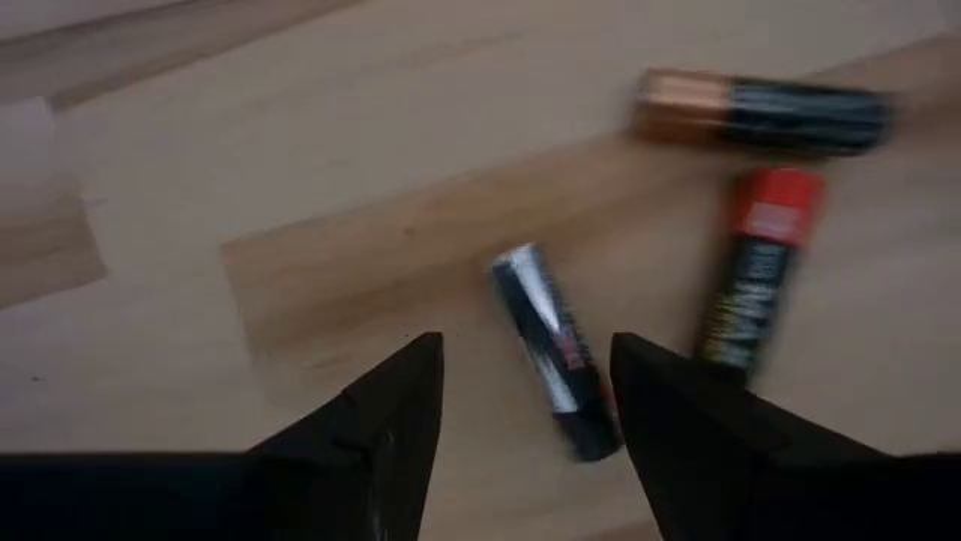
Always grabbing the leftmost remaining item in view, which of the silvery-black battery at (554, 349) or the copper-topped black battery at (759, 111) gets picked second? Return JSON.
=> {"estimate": "the copper-topped black battery"}
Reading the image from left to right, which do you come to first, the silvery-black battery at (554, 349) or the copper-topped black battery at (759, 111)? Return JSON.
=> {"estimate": "the silvery-black battery"}
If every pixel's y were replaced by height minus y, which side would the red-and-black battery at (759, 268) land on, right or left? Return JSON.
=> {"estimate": "right"}
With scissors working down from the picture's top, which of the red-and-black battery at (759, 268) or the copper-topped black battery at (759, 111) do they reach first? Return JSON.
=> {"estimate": "the copper-topped black battery"}
